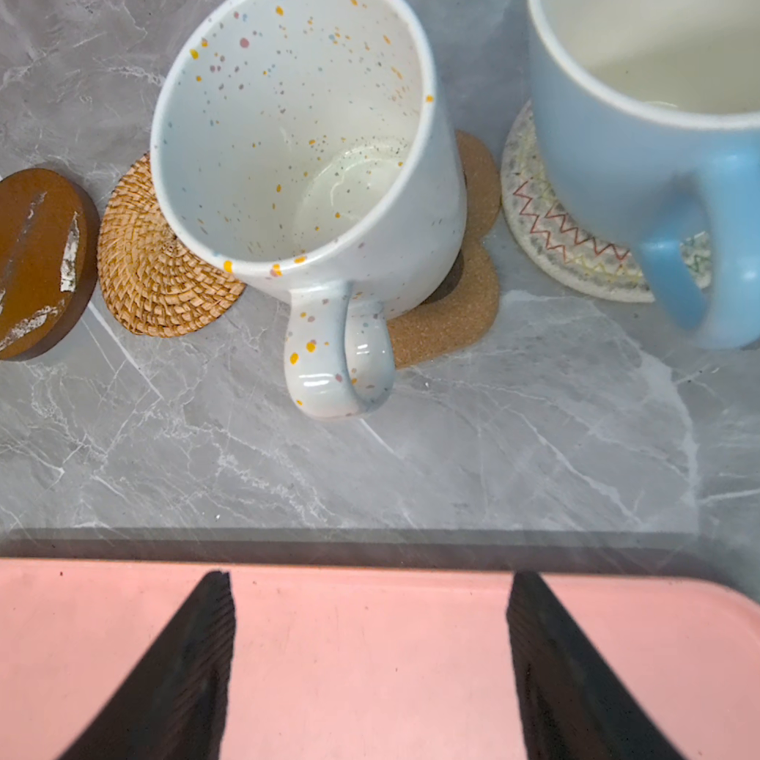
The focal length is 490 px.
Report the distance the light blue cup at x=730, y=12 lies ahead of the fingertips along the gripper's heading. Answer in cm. approximately 11.1 centimetres
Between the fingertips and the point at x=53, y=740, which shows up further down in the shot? the point at x=53, y=740
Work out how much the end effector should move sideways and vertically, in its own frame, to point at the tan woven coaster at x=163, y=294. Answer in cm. left: 11.0 centimetres, then down: 2.1 centimetres
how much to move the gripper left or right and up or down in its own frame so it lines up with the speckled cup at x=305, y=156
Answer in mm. left: 30 millimetres, then up: 47 millimetres
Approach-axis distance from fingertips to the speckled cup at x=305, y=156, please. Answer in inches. approximately 6.5 inches
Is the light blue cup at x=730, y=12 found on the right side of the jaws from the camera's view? yep
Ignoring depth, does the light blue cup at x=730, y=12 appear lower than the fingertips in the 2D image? nope
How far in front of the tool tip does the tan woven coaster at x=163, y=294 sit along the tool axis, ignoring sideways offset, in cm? approximately 17.6 centimetres
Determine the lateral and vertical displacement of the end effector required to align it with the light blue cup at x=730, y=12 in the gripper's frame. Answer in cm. right: 11.0 centimetres, then up: 9.7 centimetres
